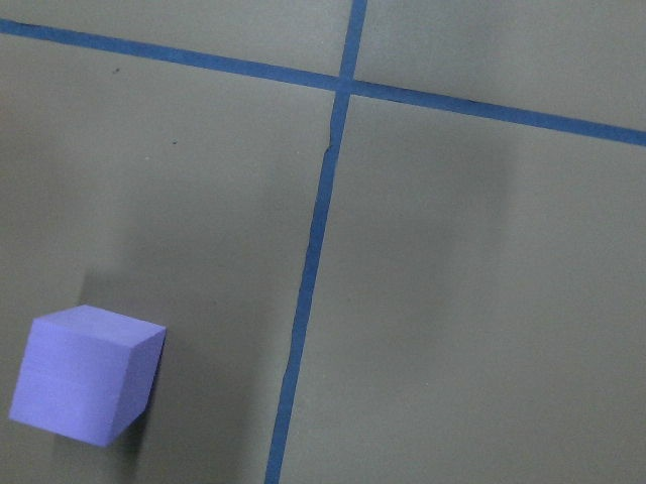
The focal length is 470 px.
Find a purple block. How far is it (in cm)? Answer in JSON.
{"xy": [91, 358], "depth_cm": 26.7}
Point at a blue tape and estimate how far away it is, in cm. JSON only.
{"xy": [99, 42], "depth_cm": 32.4}
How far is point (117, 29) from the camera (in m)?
0.324
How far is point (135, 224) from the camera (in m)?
0.325
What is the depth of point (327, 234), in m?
0.323
